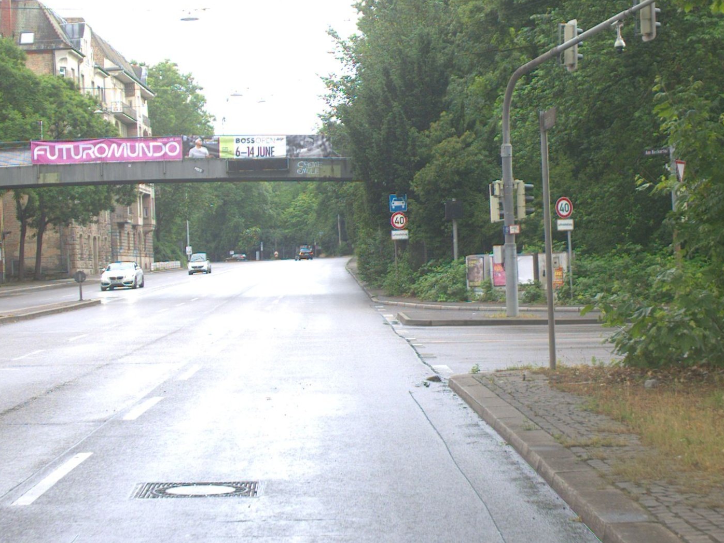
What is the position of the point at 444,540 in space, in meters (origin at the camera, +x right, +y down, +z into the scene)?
(0.44, 1.44, 9.59)

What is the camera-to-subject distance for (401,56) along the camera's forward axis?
6659cm

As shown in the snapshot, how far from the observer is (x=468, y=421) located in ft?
53.8

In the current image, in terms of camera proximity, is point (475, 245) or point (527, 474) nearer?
point (527, 474)

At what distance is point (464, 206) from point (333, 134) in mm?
15895

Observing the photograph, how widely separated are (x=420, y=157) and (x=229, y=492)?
48.2 m

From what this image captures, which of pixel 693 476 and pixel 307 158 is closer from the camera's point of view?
pixel 693 476

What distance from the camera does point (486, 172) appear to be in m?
59.7

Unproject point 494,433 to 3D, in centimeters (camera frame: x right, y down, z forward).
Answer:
(113, 137, 1523)

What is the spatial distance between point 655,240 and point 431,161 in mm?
8201

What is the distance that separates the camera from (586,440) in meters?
13.7

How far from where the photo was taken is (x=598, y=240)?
55307 mm

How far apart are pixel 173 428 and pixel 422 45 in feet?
169

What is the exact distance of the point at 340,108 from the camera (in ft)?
231

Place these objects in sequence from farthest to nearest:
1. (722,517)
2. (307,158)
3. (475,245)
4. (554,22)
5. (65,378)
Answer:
(307,158), (554,22), (475,245), (65,378), (722,517)

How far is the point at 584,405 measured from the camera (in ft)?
54.6

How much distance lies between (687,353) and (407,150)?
4163 cm

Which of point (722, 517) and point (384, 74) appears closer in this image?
point (722, 517)

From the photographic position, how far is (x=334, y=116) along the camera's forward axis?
228ft

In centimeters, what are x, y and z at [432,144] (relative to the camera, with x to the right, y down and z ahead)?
(234, -419, 5933)

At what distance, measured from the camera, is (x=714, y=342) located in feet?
58.7

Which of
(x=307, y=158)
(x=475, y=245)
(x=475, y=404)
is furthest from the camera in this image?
(x=307, y=158)

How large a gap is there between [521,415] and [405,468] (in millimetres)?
3204
